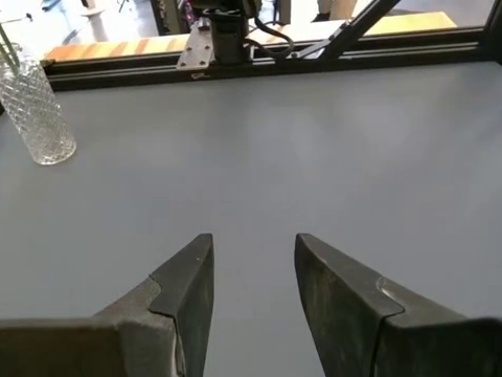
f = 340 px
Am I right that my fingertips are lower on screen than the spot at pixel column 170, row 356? nope
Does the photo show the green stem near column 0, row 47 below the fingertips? nope
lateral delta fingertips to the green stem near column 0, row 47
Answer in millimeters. left 240
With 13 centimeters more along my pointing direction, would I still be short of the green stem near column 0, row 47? yep
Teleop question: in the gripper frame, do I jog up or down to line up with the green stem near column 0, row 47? up
